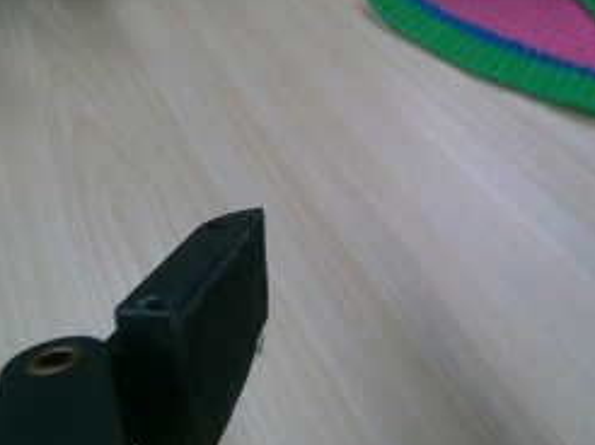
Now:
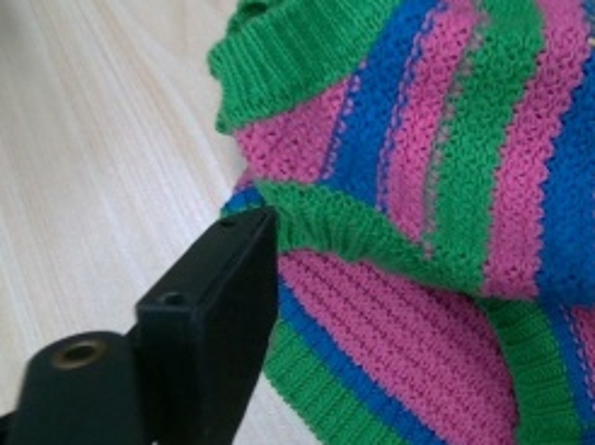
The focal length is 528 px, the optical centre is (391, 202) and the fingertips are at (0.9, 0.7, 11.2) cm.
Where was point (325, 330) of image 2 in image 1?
[460, 17]
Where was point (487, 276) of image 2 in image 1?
out of view
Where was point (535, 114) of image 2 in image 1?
out of view
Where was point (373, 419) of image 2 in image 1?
[505, 54]
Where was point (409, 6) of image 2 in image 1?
out of view
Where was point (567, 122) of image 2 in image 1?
out of view
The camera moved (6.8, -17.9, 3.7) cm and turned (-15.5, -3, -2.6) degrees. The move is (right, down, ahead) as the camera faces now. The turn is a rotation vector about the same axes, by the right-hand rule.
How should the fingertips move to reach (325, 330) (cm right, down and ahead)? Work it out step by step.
In image 1: (460, 17)
Lens distortion: small
Corrected for the turn = (460, 17) rotated by (15.5, 3, 2.6) degrees = (514, -163)
Disparity in y = -163 - 330 = -493 px
Pixels from centre = -163 - 202 = -365 px
Depth = (focal length · move down - pixels from centre · move ahead) / disparity = (528 · (-17.9) - (-365) · 3.7) / (-493) = (-9451.2 - (-1350.5)) / (-493) = -8100.7 / (-493) = 16.4 cm
Right of the camera = (x - centre x) · depth / focal length = (325 - 391) · 16.4 / 528 = -2.0 cm
Down from the camera = (y - centre y) · depth / focal length = (330 - 202) · 16.4 / 528 = 4.0 cm
From the fingertips = (right, down, depth) - fingertips = (-2.0, 4.0, 16.4) - (0.9, 0.7, 11.2) = (-2.9, 3.3, 5.2) cm
Between the fingers? no
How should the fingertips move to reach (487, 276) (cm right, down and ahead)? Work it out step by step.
In image 1: out of view, so can't triangulate
Depth ≈ 13.1 cm
Right of the camera = (x - centre x) · depth / focal length = (487 - 391) · 13.1 / 528 = 2.4 cm
Down from the camera = (y - centre y) · depth / focal length = (276 - 202) · 13.1 / 528 = 1.8 cm
From the fingertips = (right, down, depth) - fingertips = (2.4, 1.8, 13.1) - (0.9, 0.7, 11.2) = (1.5, 1.1, 1.9) cm
Between the fingers? maybe
